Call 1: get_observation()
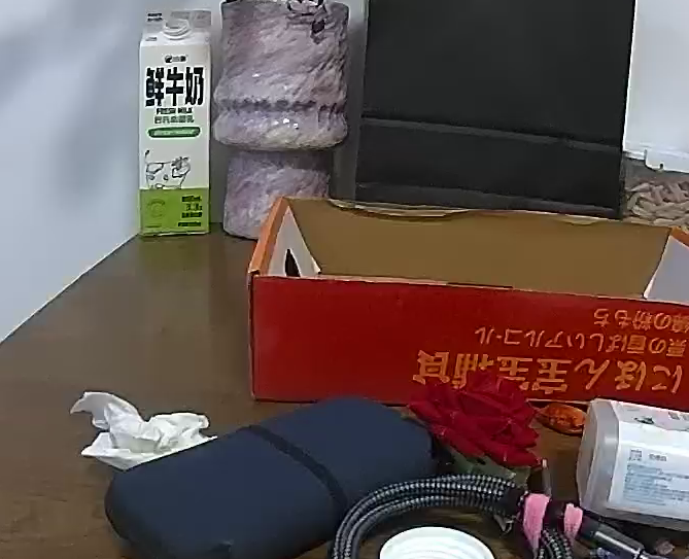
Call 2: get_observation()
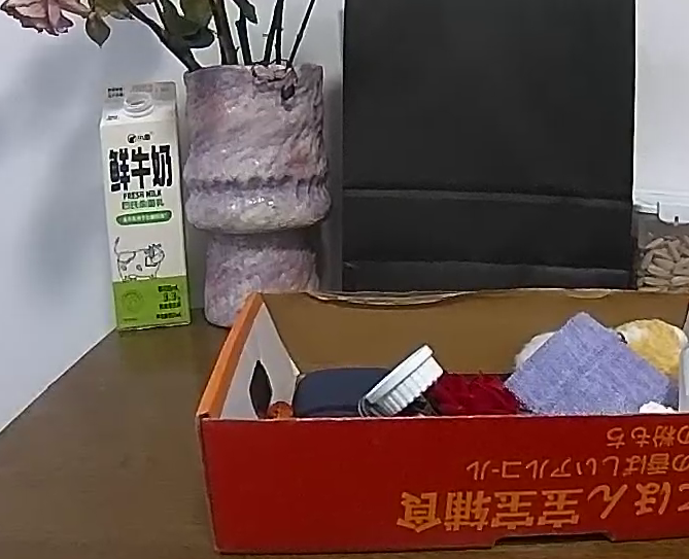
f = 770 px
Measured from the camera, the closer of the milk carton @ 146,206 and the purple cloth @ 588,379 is the purple cloth.
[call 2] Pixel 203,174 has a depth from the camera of 0.674 m.
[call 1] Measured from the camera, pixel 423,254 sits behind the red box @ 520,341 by 0.221 m.
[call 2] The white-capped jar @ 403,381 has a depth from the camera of 0.376 m.
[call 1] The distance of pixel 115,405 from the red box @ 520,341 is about 0.210 m.
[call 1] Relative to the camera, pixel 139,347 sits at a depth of 0.489 m.
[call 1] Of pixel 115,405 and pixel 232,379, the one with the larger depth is pixel 232,379.
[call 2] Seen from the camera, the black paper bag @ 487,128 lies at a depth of 0.651 m.
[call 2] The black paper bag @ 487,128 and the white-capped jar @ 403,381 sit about 0.342 m from each other.
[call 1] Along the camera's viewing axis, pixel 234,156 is 0.765 m out.
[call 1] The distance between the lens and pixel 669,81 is 0.796 m.
